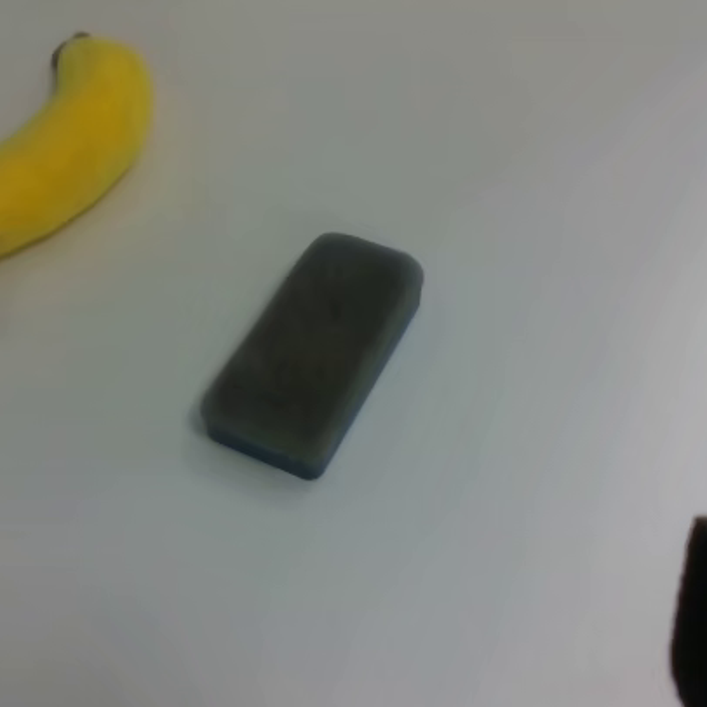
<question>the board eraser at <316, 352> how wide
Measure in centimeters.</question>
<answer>5.6</answer>
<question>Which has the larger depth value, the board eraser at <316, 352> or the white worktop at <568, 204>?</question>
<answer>white worktop</answer>
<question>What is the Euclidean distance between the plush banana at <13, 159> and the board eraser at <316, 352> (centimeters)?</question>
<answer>17.3</answer>
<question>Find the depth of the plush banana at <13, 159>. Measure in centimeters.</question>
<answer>48.9</answer>
